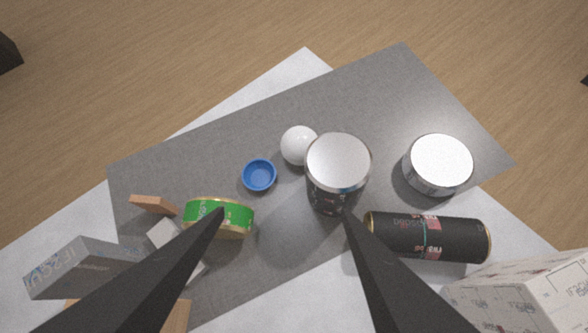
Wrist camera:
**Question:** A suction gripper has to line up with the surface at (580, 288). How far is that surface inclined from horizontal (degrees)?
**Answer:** 0

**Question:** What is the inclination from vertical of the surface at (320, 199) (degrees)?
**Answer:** 0

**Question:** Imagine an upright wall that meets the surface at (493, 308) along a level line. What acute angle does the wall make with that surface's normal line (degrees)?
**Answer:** 90

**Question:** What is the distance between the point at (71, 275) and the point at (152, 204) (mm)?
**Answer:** 107

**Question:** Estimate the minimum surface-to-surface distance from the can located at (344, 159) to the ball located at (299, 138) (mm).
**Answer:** 12

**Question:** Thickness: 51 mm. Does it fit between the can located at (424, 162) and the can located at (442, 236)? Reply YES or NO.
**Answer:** NO.

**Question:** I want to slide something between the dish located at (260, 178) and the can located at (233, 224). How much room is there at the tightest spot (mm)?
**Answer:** 32

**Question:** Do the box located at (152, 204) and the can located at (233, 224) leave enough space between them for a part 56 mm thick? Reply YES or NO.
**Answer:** NO.

